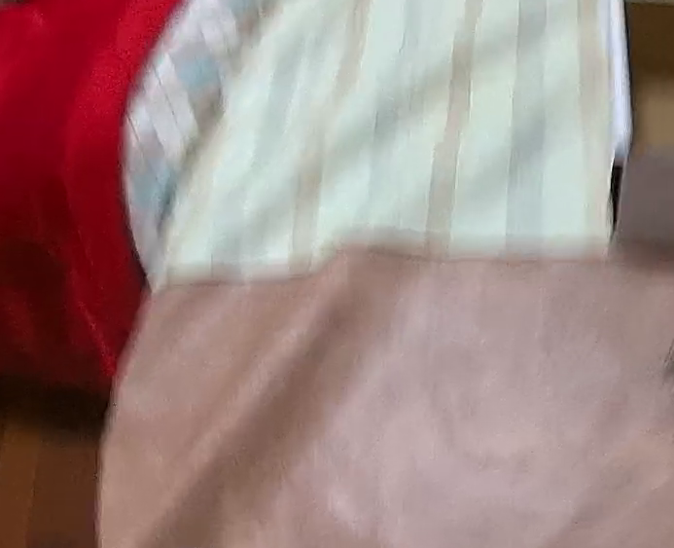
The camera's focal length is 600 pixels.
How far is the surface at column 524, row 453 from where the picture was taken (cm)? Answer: About 23.5 cm from the camera.
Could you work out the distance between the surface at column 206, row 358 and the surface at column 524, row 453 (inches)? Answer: Approximately 6.7 in.
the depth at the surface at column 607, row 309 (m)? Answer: 0.253 m.
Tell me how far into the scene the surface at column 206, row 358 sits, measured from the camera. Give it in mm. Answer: Approximately 311 mm.
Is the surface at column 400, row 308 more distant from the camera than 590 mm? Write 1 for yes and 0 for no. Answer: 0
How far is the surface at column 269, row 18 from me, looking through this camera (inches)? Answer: It's about 17.9 in away.
